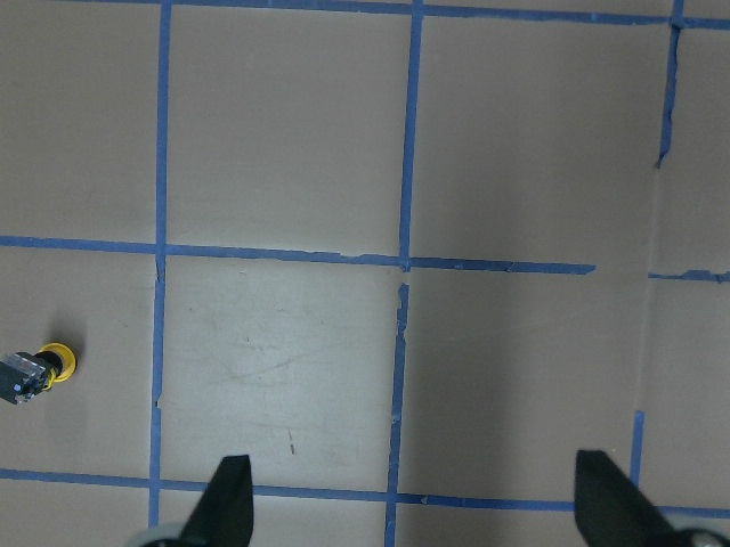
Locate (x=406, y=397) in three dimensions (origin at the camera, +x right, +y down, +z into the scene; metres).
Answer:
(0.038, 0.122, 0.529)

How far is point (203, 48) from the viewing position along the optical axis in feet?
1.671

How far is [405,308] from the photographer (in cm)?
52.3

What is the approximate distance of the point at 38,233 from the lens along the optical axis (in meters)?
0.524

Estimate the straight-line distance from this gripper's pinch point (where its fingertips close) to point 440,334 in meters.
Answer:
0.369

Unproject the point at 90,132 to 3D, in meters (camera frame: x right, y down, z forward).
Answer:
(-0.271, -0.140, 0.517)

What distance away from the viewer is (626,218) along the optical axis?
0.513 m

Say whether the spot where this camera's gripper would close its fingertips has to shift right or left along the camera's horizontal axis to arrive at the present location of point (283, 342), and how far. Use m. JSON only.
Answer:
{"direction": "left", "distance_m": 0.097}

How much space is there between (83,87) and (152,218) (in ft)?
0.468

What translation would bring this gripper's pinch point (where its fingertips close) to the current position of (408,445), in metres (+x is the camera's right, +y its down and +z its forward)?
(0.029, 0.113, 0.372)

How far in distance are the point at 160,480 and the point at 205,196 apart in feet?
0.959

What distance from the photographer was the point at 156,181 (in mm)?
519

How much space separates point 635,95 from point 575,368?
0.271m

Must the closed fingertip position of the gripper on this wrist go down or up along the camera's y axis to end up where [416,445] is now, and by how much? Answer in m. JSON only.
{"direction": "down", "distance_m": 0.113}

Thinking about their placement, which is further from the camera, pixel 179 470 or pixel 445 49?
pixel 179 470

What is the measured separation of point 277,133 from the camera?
0.514m

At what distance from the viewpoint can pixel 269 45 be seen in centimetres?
50.8

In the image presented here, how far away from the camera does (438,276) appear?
20.49 inches

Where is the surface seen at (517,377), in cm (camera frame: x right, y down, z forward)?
(14.8, 10.2, 52.6)

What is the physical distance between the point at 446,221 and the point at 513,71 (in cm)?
15.7

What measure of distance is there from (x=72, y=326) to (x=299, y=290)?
23.2 centimetres

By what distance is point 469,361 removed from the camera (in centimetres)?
52.5

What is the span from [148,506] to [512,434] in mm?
378
